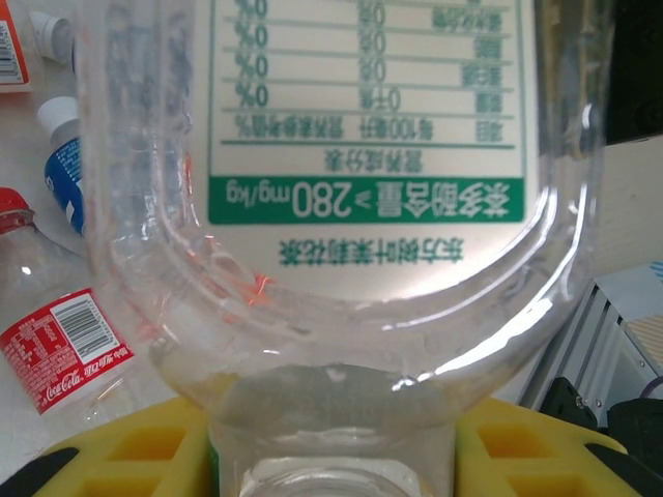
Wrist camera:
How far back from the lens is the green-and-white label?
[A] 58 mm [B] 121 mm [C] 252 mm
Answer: A
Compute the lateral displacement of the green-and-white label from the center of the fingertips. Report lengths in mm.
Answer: 5 mm right
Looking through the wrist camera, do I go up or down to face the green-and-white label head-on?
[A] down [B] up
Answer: B
